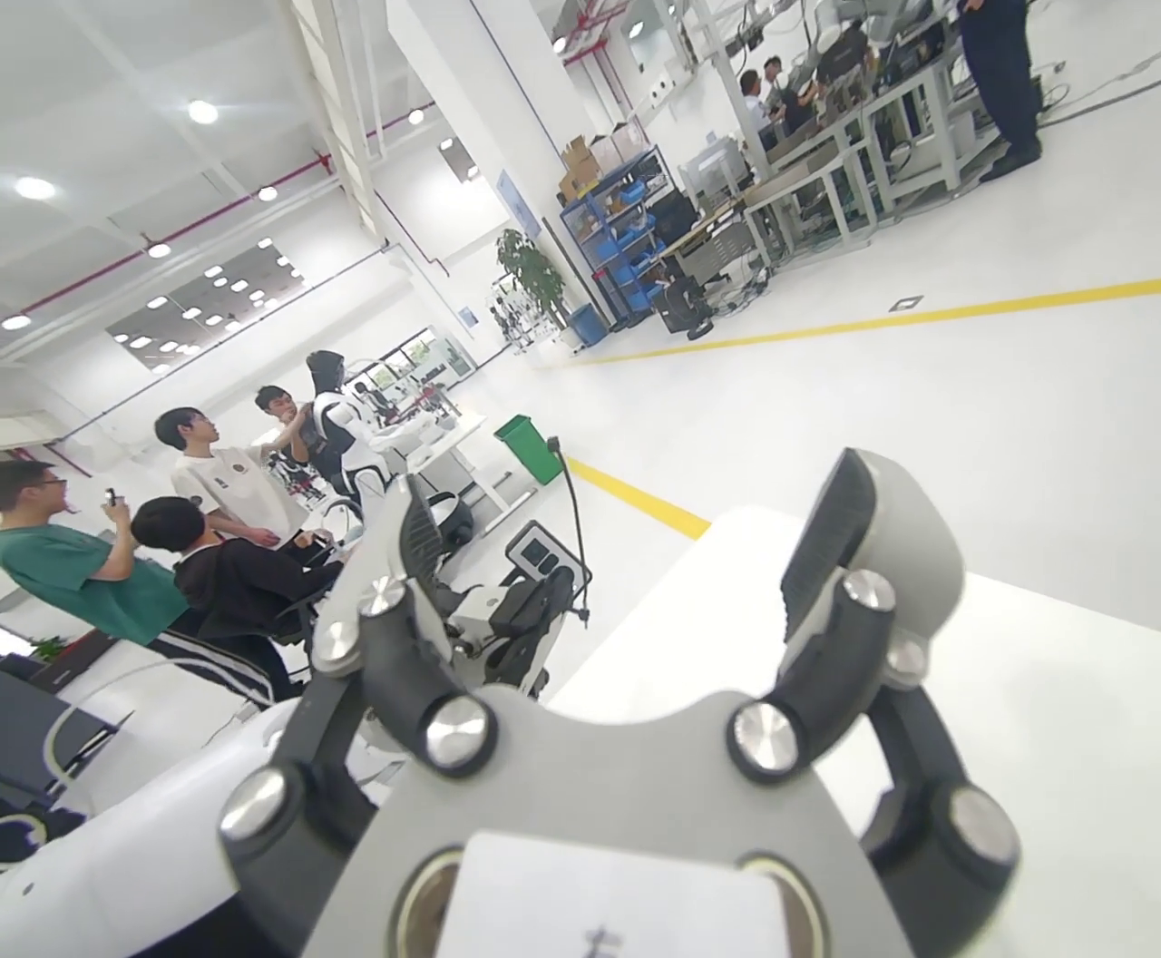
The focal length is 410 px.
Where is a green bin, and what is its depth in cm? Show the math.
Position in the image: (518, 434)
Opposite edges: (507, 422), (557, 474)
Apparent size = √((557 - 507)² + (474 - 422)²) = 72 px
Physical size ≈ 49.8 cm
Depth = focal length × physical size / apparent size = 410 × 49.8 / 72 = 283.6 cm
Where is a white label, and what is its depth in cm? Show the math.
Position in the image: (526, 896)
Opposite edges: (453, 894), (778, 894)
Apparent size = 778 - 453 = 325 px
Physical size ≈ 3.4 cm
Depth = focal length × physical size / apparent size = 410 × 3.4 / 325 = 4.3 cm
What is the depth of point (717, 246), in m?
3.92
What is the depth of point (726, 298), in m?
3.79
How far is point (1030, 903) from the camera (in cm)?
21.4
